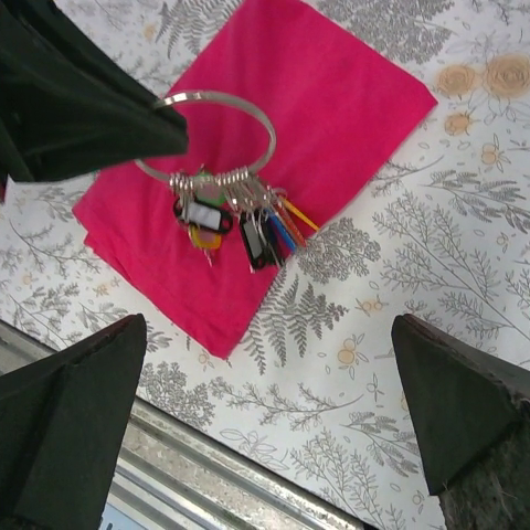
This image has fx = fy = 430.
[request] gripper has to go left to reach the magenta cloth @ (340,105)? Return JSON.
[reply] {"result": false}
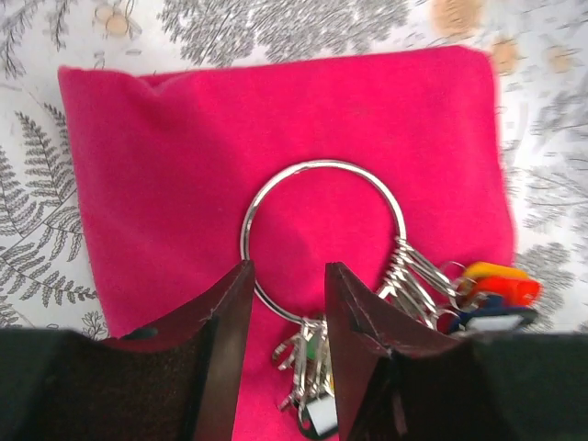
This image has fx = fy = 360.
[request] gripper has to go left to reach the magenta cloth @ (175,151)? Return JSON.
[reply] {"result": true}
